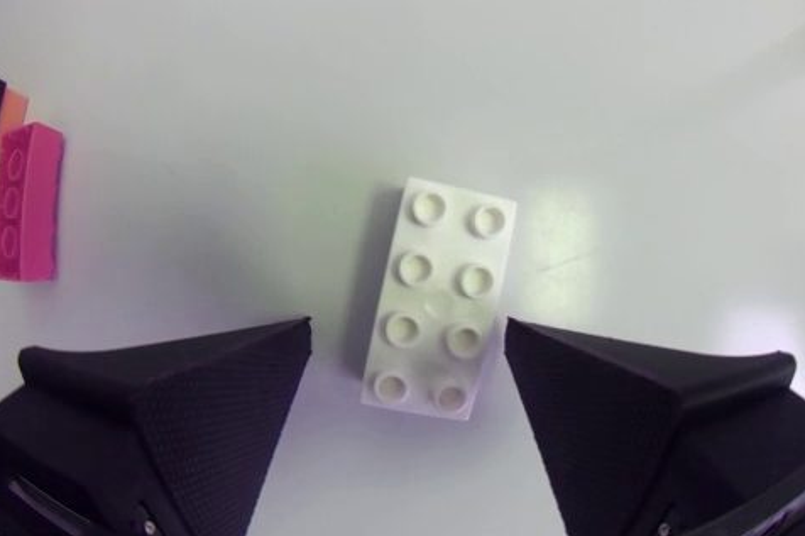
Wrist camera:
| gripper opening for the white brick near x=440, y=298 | 3.3 cm |
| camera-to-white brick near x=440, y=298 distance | 10.5 cm |
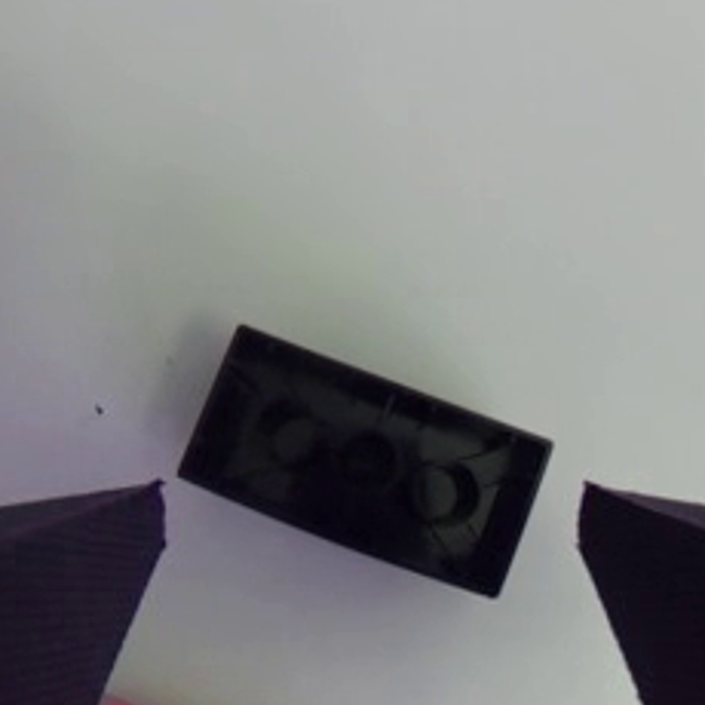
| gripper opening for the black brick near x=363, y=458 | 3.2 cm |
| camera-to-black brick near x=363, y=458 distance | 12.6 cm |
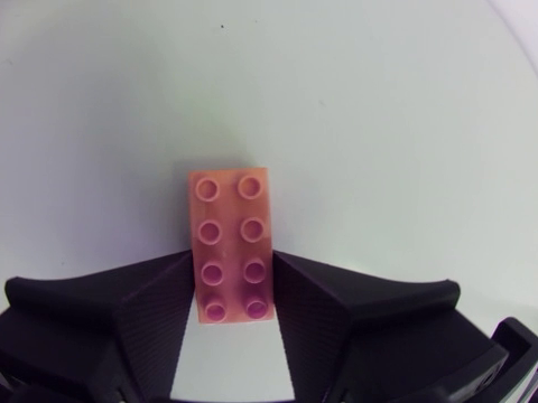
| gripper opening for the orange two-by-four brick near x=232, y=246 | 3.0 cm |
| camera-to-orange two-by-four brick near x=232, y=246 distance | 9.3 cm |
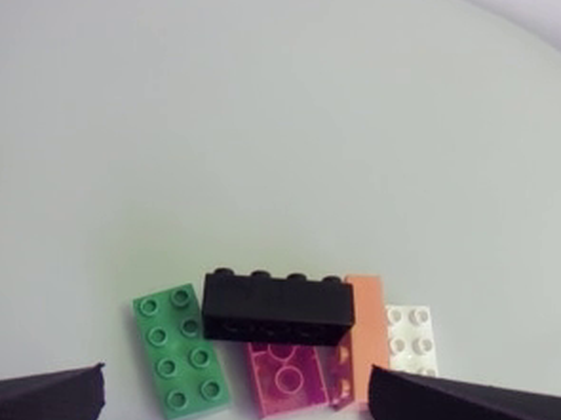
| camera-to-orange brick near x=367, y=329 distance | 19.8 cm |
